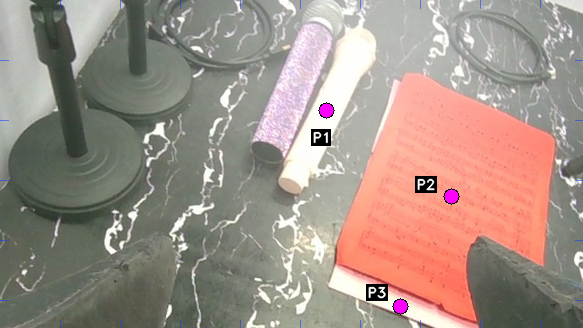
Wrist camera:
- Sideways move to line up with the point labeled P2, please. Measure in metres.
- Right by 0.138 meters
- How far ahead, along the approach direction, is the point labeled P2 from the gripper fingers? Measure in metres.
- Roughly 0.251 meters
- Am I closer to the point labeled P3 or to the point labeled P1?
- The point labeled P3
